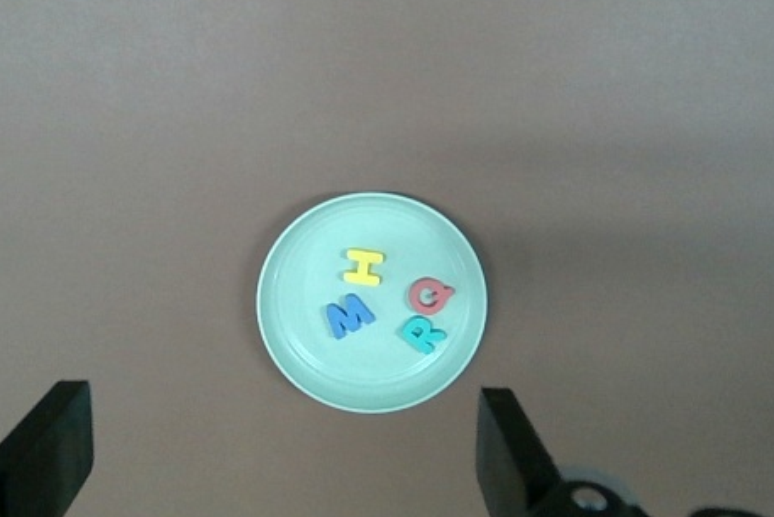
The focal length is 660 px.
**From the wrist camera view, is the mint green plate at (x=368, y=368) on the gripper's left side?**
No.

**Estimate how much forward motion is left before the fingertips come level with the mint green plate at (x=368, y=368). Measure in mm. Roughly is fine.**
420 mm.

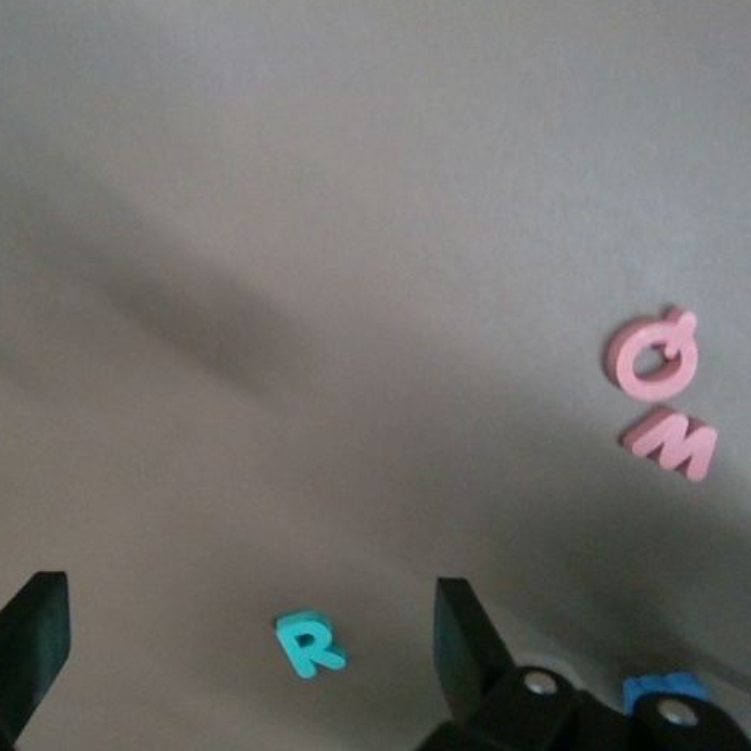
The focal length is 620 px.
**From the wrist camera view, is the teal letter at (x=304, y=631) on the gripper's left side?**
No.

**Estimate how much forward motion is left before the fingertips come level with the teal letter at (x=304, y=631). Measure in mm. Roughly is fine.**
130 mm.

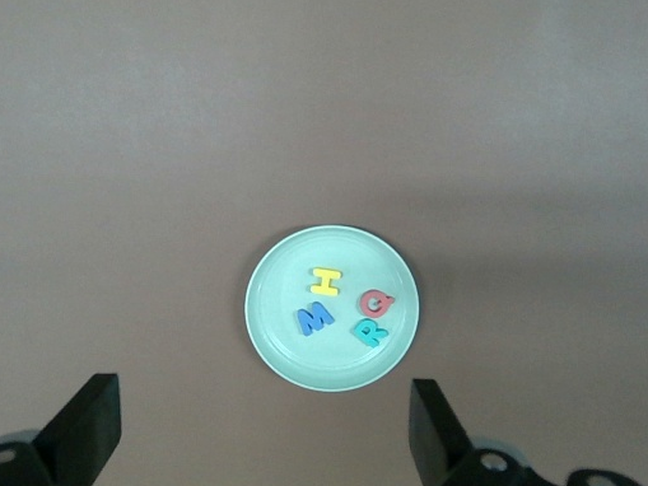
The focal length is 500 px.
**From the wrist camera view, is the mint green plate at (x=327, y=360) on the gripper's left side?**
No.

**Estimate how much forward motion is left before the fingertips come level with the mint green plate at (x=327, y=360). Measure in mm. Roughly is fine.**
419 mm.

